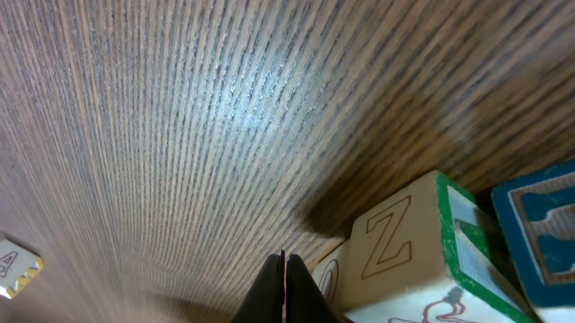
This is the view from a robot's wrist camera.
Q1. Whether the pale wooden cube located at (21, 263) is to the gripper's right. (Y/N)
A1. N.

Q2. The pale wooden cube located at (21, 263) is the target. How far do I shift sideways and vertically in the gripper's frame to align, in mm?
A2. left by 209 / down by 97

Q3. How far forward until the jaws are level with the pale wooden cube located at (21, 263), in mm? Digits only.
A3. 100

